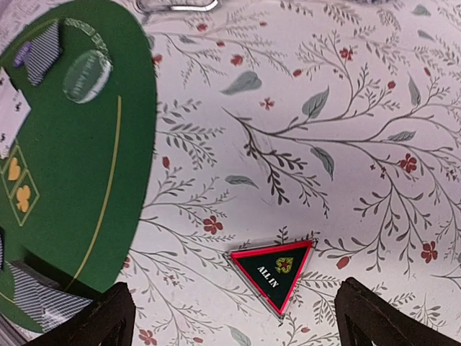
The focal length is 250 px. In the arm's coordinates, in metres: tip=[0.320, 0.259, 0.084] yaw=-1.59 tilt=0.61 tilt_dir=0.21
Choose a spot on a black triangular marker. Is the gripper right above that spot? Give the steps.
Black triangular marker: at (272, 268)
Spot straight below the gripper: (250, 260)
Gap right in the picture ≈ 0.016 m
Gap up in the picture ≈ -0.007 m
Picture right, in the arm's axes = (cos(yaw), sin(yaw)) = (cos(-1.59), sin(-1.59)) = (-0.019, -1.000)
Picture up, in the arm's axes = (-sin(yaw), cos(yaw)) = (1.000, -0.019)
Move = gap right × picture right + gap up × picture up = 0.016 × (-0.019, -1.000) + (-0.007) × (1.000, -0.019) = (-0.007, -0.016) m
Target = tip + move = (0.320, 0.259) + (-0.007, -0.016) = (0.313, 0.243) m
Length of the move = √((-0.007)² + (-0.016)²) = 0.017 m
Lined up (within 0.02 m)? 0.017 < 0.02, so yes
